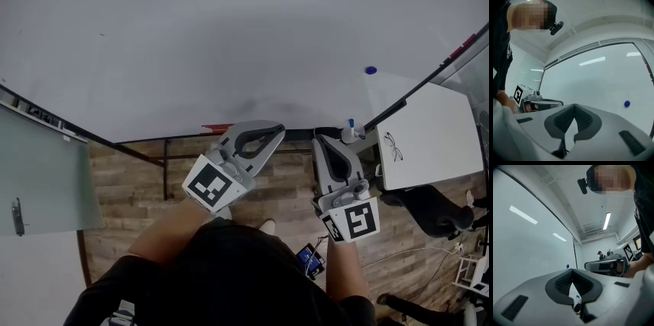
What's the camera depth reading for point x=546, y=232? Roughly 24.8 centimetres from the viewpoint.
Less than 600 centimetres between the lens and point x=595, y=254? True or false? True.
Tell me if the magnet at pixel x=567, y=265 is beyond 20 centimetres from the camera. True or false? True.
I'd like the distance from the camera to point x=539, y=226. That's 20.5 centimetres.
Depth order question: does point x=543, y=243 come after point x=583, y=205 going away from the camera? True or false? False.
Point x=596, y=243 or point x=570, y=222, farther from camera? I think point x=596, y=243.
Taking depth into account, what's the distance between the magnet at pixel x=567, y=265 and point x=570, y=222? About 229.5 centimetres.
